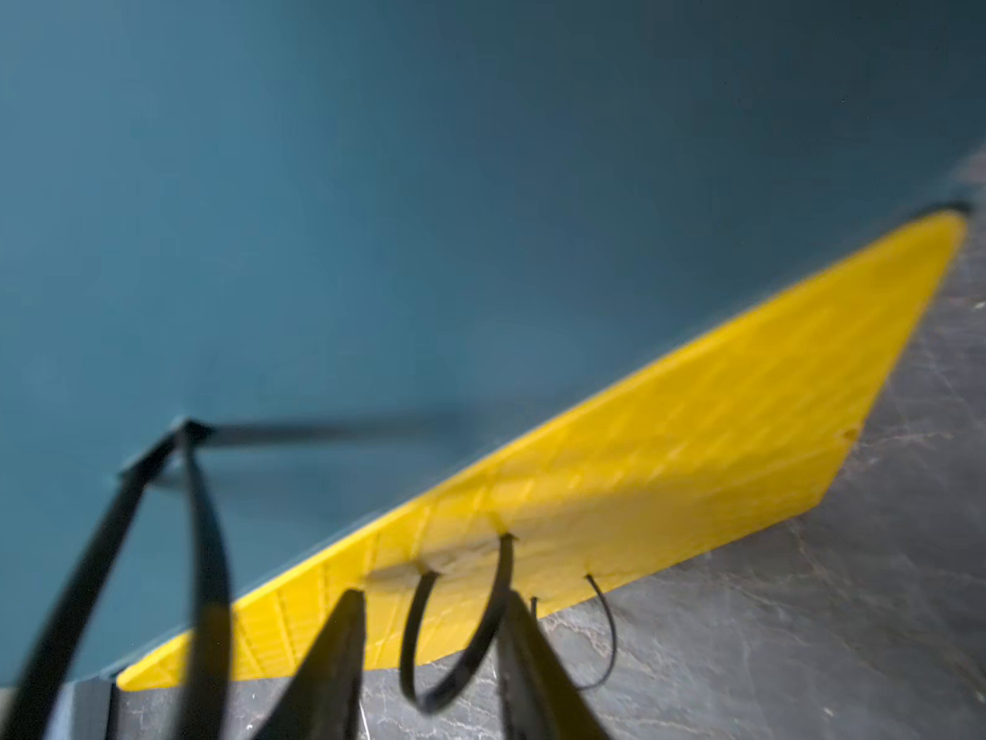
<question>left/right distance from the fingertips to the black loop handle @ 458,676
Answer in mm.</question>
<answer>Just about 5 millimetres to the right.</answer>
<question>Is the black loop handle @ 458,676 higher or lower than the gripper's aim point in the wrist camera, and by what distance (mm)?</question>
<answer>Nudge it 6 millimetres down.</answer>
